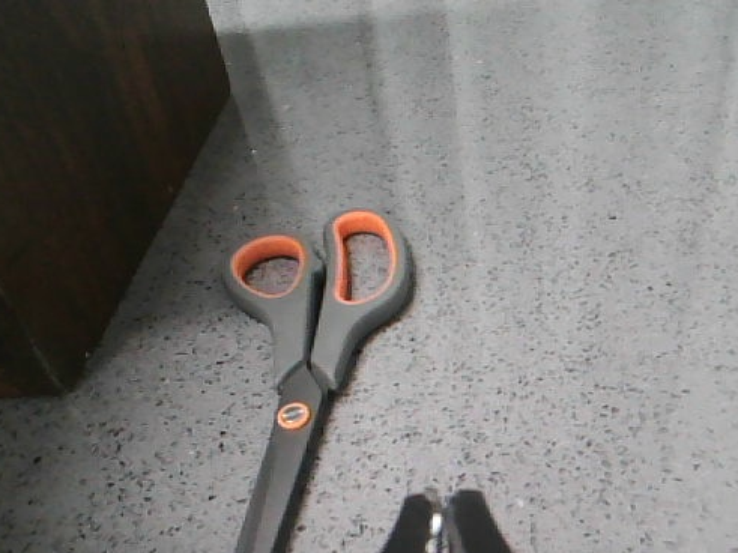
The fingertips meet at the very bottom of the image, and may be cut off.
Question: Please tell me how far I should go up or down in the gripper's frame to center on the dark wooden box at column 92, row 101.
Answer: The up/down move of the end effector in its own frame that lines it up with the dark wooden box at column 92, row 101 is 5.8cm up.

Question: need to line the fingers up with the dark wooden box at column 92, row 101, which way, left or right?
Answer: Relative to the end effector, the dark wooden box at column 92, row 101 falls on the left.

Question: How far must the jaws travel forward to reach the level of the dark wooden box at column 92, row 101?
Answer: Depth-wise, along the approach, the dark wooden box at column 92, row 101 lies in front of the fingers by 21.1cm.

